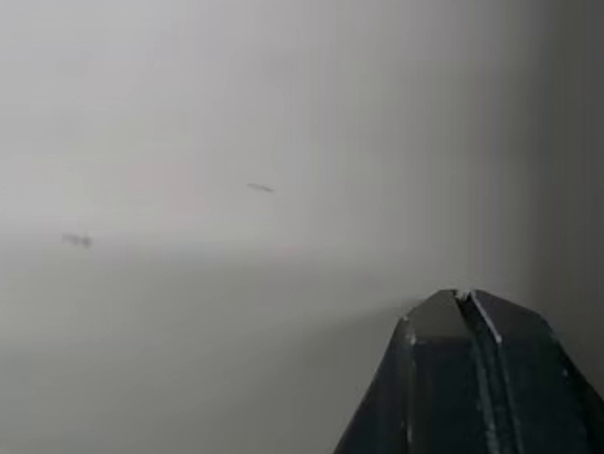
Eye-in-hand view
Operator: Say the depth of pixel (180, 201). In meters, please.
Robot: It's roughly 0.11 m from the lens.
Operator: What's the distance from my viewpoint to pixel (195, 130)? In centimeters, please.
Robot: Around 12 cm.
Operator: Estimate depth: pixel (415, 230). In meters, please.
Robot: Pixel (415, 230) sits about 0.11 m away.
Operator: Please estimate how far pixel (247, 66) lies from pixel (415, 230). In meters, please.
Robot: That's roughly 0.04 m.
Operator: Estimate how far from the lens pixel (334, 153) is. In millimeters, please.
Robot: About 113 mm.
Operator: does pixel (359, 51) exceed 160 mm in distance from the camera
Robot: Nope.
